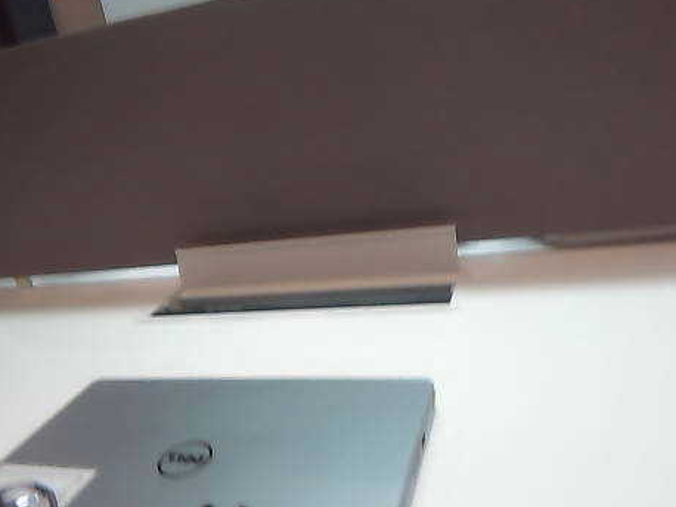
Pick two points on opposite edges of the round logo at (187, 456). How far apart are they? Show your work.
Actual size ≈ 4.2 cm
Opposite edges: (157, 472), (211, 445)
Size in the image = √((211 − 157)² + (472 − 445)²) = 60 px
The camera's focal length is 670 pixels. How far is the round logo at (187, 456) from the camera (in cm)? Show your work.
Distance = focal length × actual size ÷ size in the image = 670 × 4.2 ÷ 60 = 46.9 cm
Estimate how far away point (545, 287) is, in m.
0.683
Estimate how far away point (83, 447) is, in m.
0.527
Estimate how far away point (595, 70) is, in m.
0.668
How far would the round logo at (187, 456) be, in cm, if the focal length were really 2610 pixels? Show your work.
Distance = focal length × actual size ÷ size in the image = 2610 × 4.2 ÷ 60 = 182.7 cm
